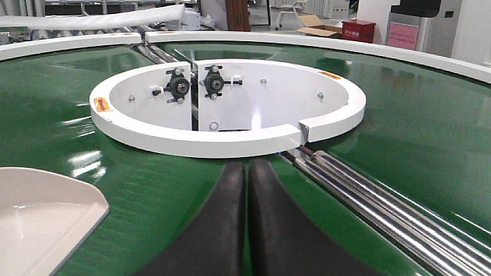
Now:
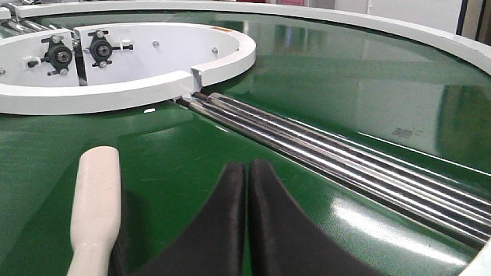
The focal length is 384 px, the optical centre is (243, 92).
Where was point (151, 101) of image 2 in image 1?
[259, 153]
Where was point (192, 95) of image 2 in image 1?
[297, 148]
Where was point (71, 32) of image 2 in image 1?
[190, 65]
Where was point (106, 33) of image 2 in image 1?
[221, 68]
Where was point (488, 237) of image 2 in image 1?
out of view
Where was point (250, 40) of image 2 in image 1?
[360, 93]
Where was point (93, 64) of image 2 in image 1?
[206, 94]
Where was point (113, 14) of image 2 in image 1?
[226, 44]
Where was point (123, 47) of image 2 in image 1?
[233, 82]
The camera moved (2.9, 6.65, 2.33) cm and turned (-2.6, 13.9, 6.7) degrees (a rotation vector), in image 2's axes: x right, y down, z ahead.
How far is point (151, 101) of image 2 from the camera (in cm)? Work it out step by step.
In image 1: (259, 153)
Lens distortion: small
Without the rotation = (259, 153) rotated by (2.6, -13.9, -6.7) degrees = (171, 139)
Disparity in y = 139 - 101 = 38 px
Pixels from centre = 139 - 92 = 47 px
Depth = (focal length * move down - pixels from centre * move ahead) / disparity = (384 * 6.65 - 47 * 2.33) / 38 = (2553.6 - 109.51) / 38 = 2444.09 / 38 = 64.3 cm
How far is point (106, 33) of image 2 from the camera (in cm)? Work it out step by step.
In image 1: (221, 68)
Lens distortion: small
Without the rotation = (221, 68) rotated by (2.6, -13.9, -6.7) degrees = (120, 57)
Disparity in y = 57 - 33 = 24 px
Pixels from centre = 57 - 92 = -35 px
Depth = (focal length * move down - pixels from centre * move ahead) / disparity = (384 * 6.65 - (-35) * 2.33) / 24 = (2553.6 - (-81.55)) / 24 = 2635.15 / 24 = 109.8 cm
